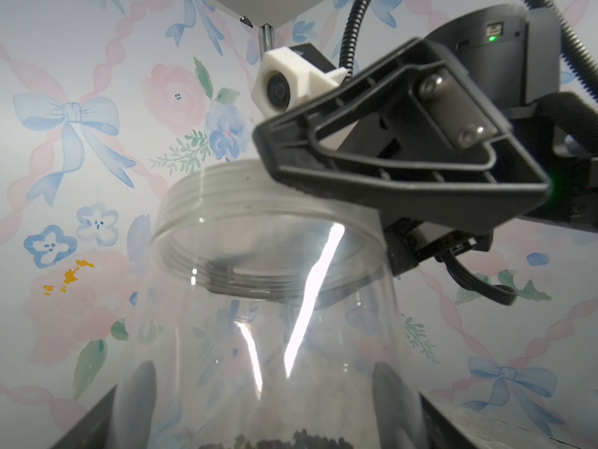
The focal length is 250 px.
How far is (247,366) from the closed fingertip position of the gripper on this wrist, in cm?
4.4

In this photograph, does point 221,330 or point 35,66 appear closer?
point 221,330

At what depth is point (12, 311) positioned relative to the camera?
0.311 metres

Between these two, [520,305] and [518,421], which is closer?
[520,305]

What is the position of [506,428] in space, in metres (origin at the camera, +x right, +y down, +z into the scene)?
(0.421, 0.392, 0.559)

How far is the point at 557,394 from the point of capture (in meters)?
0.570

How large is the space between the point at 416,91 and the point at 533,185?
0.044 metres

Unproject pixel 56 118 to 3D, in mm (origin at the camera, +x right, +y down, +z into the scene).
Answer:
(-385, -157, 356)

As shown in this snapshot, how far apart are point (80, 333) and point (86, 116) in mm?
347

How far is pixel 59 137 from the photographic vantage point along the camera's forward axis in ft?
1.181

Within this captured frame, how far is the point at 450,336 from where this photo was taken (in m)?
0.649

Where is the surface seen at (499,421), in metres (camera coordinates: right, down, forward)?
(0.419, 0.390, 0.575)

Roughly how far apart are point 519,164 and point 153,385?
11.3 centimetres

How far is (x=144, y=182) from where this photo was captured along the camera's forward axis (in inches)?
18.57

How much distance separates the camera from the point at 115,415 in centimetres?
6.1

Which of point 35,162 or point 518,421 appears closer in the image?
point 35,162

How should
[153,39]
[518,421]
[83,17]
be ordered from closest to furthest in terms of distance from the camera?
[83,17] < [153,39] < [518,421]

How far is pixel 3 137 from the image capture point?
0.307 metres

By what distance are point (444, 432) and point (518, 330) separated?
2.241ft

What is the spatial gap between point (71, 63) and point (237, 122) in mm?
362

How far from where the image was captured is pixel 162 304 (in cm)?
6.1

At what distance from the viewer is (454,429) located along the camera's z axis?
0.221 ft

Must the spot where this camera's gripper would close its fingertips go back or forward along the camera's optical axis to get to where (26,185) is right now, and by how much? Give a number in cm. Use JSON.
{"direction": "forward", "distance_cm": 23.3}

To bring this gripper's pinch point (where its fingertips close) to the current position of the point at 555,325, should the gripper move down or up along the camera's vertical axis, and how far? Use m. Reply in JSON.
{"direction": "down", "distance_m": 0.134}

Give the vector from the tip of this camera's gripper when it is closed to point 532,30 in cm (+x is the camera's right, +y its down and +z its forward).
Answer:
(13.1, -14.6, 5.4)

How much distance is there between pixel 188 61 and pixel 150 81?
0.112 metres

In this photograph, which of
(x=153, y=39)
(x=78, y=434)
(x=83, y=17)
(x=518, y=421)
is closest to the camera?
(x=78, y=434)
